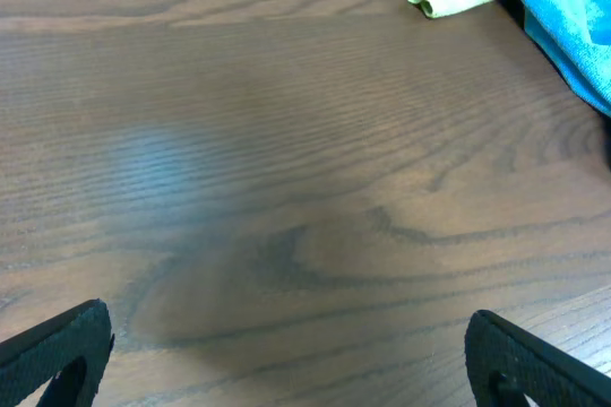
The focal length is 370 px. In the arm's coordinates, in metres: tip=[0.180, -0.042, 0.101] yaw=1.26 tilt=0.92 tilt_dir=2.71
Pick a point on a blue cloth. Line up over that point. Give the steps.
Blue cloth: pixel (590, 34)
Going straight down, the gripper lands at: (252, 364)
Gap right in the image: about 0.288 m
Gap up in the image: about 0.276 m
Image right, in the arm's axes = (cos(yaw), sin(yaw)) = (cos(1.26), sin(1.26)) = (0.306, 0.952)
Image up, in the arm's axes = (-sin(yaw), cos(yaw)) = (-0.952, 0.306)
Move = gap right * image right + gap up * image up = 0.288 * (0.306, 0.952) + 0.276 * (-0.952, 0.306) = (-0.175, 0.359) m
Goal = tip + move = (0.180, -0.042) + (-0.175, 0.359) = (0.005, 0.317) m
Distance to move = sqrt((-0.175)^2 + 0.359^2) = 0.399 m
Lined up before the move (within 0.02 m)? 0.399 >= 0.02, so no
